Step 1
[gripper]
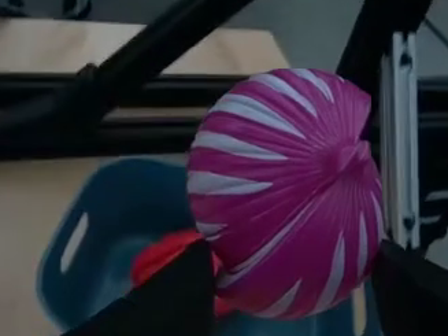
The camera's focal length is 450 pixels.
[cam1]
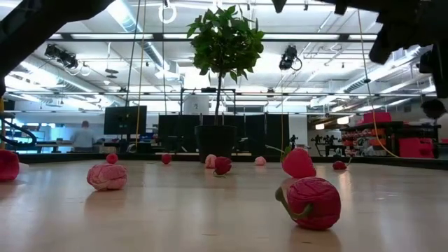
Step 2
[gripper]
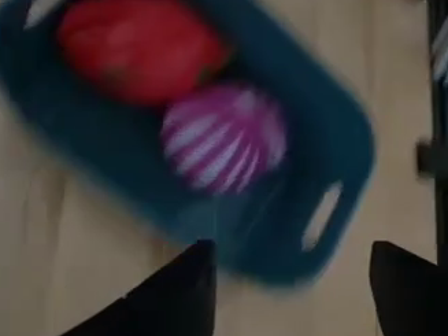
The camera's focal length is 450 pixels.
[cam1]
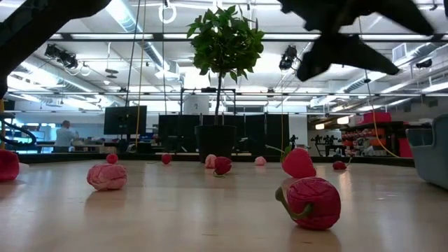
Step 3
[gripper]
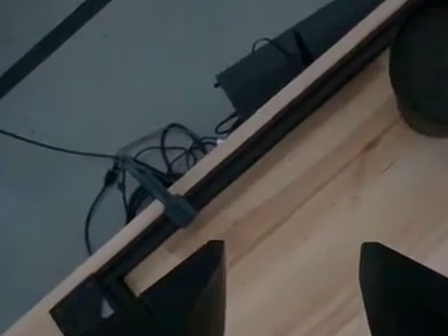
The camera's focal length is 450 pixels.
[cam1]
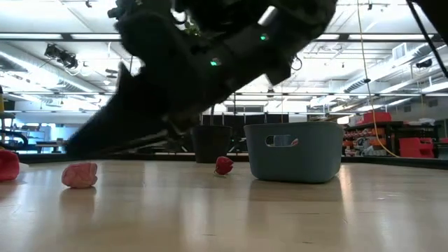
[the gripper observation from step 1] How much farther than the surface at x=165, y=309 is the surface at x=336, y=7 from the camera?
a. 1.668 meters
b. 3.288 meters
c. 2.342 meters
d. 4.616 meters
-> c.
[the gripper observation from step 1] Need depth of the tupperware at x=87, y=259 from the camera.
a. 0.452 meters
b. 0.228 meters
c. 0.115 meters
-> b.
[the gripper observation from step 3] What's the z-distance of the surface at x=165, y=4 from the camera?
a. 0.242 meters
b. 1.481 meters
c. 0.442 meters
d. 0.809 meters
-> b.
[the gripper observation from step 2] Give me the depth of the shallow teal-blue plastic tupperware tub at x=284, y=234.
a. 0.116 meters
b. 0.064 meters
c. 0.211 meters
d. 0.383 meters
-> c.
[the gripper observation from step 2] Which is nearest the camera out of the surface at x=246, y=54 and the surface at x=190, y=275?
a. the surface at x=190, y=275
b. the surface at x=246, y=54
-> a.
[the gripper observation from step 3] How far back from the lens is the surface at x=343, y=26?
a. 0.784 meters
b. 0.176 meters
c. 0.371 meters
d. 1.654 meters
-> a.
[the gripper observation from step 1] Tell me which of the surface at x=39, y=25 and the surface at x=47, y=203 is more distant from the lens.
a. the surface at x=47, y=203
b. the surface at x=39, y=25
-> b.
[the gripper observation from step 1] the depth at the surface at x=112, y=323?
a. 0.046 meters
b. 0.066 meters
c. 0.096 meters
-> b.
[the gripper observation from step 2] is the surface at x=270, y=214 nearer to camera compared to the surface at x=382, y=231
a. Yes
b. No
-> a.
